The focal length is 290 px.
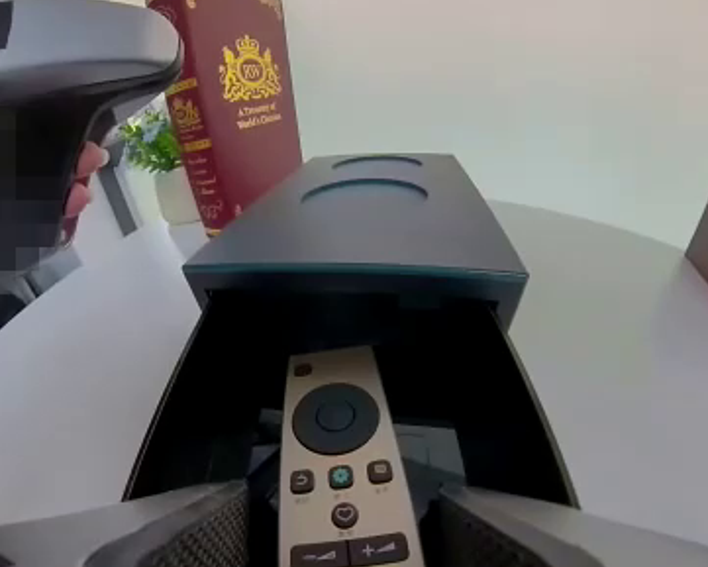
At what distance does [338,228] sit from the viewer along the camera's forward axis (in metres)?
0.156

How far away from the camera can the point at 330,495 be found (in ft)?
0.294

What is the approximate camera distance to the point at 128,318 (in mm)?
233

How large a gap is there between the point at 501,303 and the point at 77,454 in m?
0.256

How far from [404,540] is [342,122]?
2.218 ft

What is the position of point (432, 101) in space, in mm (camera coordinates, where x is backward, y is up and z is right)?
(-531, 349, 147)

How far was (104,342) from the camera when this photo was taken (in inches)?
8.21

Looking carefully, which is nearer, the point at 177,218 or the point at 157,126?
the point at 157,126

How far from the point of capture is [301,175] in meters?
0.243

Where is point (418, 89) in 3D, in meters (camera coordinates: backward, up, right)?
(-0.529, 0.371, 0.122)

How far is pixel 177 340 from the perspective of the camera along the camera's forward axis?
0.201 metres

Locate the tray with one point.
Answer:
(214,403)

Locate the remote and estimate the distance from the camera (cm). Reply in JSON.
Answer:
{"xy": [342, 530], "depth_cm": 8.1}

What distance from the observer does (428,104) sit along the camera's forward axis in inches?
21.16

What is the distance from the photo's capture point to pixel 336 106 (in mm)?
589

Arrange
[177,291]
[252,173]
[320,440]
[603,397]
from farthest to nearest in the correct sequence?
[252,173], [177,291], [603,397], [320,440]

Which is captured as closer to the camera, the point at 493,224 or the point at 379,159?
the point at 493,224

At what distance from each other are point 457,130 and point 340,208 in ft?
1.621

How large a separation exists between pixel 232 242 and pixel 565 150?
63.1cm
